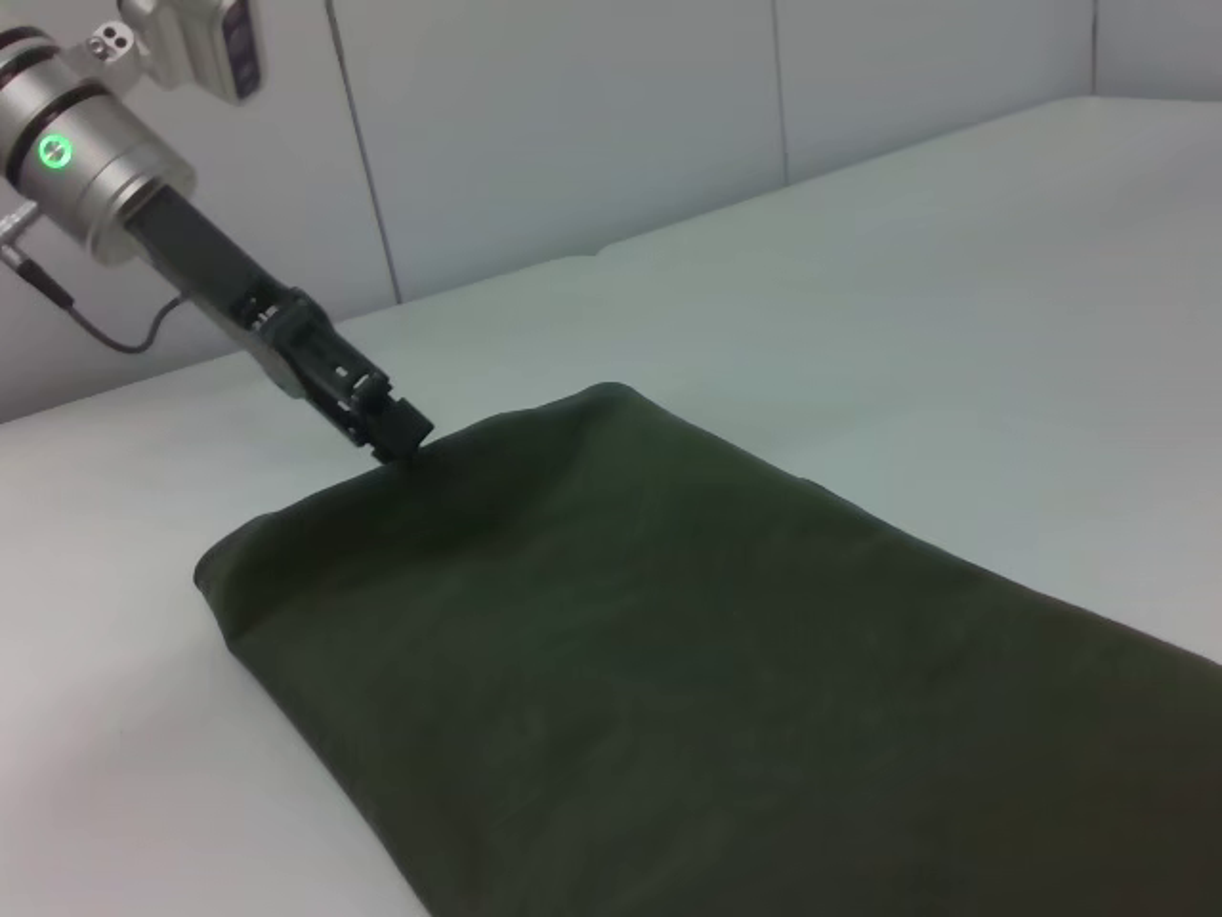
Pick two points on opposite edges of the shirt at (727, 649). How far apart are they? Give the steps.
Real size ≈ 34.7 cm
Edges: (231, 649), (1182, 649)
Apparent size = 1182 - 231 = 951 px
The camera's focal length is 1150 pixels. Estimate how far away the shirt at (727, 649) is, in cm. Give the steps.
Distance from the camera = focal length · real size / apparent size = 1150 · 34.7 / 951 = 42.0 cm
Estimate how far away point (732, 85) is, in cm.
99.4
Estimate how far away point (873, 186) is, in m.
1.000
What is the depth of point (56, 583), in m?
0.549
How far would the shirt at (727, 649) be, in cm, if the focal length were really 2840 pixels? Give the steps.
Distance from the camera = focal length · real size / apparent size = 2840 · 34.7 / 951 = 103.6 cm
